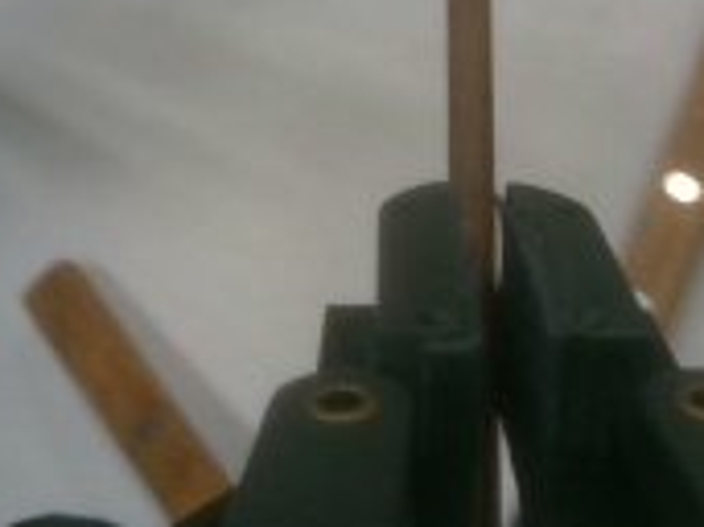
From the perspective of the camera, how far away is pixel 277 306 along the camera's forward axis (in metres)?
0.216

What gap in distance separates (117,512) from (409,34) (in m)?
0.139

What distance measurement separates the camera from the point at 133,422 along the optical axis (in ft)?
0.650

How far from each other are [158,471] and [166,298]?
51mm

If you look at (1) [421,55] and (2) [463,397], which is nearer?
(2) [463,397]

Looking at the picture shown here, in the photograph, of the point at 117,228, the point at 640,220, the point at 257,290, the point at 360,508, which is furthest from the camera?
the point at 117,228

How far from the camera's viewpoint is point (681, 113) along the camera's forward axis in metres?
0.191

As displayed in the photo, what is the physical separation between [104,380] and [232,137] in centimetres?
7.3

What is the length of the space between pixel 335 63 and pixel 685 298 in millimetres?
112

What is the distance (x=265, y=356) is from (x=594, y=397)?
0.150m

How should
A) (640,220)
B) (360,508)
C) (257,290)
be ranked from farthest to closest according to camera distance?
(257,290), (640,220), (360,508)

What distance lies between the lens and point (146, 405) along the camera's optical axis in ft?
0.651

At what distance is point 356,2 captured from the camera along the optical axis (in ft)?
0.818

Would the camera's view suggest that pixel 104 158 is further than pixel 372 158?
Yes

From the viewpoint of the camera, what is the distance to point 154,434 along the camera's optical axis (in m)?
0.194

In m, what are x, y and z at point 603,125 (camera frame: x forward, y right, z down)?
(0.209, 0.060, -0.033)

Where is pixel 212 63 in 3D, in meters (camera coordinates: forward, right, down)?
(0.255, -0.040, -0.058)

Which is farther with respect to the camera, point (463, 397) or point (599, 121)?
point (599, 121)

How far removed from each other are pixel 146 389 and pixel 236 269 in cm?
3.8

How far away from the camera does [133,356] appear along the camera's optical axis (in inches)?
8.20

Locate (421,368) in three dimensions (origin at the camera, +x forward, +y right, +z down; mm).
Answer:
(65, 5, 8)

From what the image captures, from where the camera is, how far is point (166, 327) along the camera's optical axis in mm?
223

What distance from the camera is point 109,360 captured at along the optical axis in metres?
0.209
